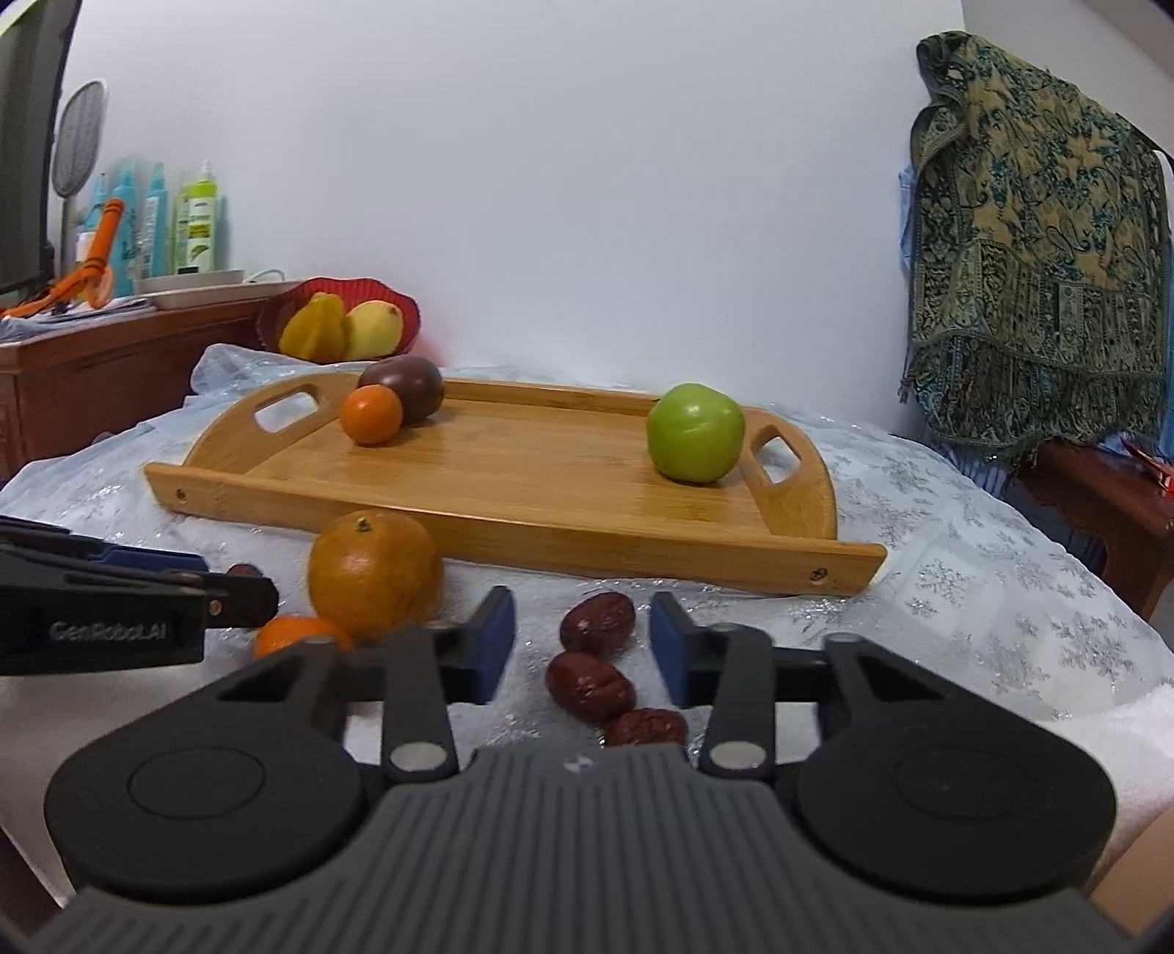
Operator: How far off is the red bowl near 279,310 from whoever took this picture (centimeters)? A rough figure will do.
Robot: I'd say 63 cm.
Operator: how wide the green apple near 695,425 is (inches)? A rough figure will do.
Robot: The green apple near 695,425: about 2 in.
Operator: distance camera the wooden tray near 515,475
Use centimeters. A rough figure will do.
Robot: That's 32 cm.
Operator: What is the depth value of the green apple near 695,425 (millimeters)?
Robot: Close to 304 mm.
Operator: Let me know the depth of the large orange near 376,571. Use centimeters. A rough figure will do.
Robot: I'd estimate 17 cm.
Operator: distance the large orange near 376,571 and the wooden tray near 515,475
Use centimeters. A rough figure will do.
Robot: Just about 15 cm.
